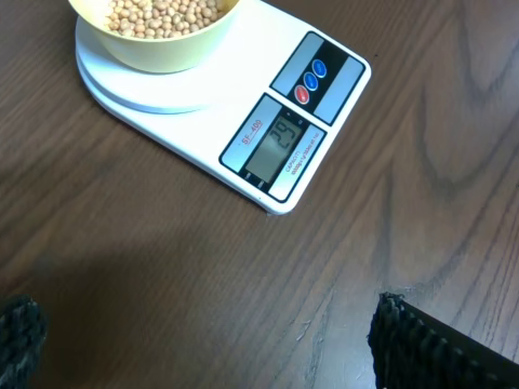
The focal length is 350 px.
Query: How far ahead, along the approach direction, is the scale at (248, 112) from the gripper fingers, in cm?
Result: 18.4
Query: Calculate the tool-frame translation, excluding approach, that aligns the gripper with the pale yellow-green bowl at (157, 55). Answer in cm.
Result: left: 3.3, then up: 5.4
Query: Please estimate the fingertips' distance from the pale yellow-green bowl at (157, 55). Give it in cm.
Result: 17.4
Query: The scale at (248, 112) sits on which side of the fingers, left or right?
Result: right
